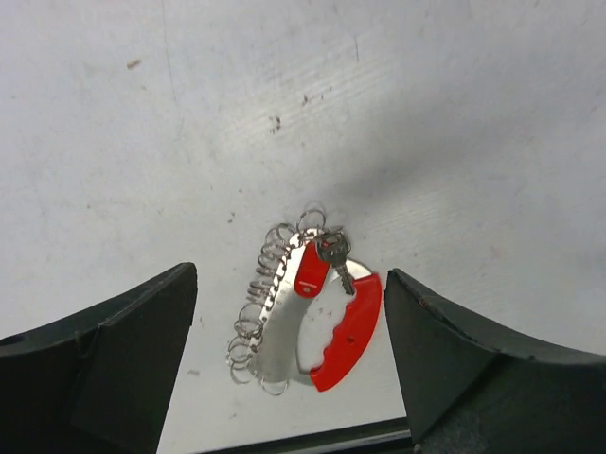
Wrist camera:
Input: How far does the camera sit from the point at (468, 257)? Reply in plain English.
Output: The point at (468, 257) sits about 10.5 inches away.
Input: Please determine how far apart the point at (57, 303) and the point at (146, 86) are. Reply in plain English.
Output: Approximately 8.9 inches.
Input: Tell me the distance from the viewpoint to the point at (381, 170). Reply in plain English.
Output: I'd say 10.2 inches.
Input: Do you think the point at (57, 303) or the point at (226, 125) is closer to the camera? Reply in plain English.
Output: It's the point at (226, 125).
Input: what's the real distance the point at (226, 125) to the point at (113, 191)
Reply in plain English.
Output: They're about 4.5 inches apart.
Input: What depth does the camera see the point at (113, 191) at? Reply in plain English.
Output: 11.8 inches or so.
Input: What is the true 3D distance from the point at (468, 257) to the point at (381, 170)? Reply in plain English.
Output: Just about 3.5 inches.
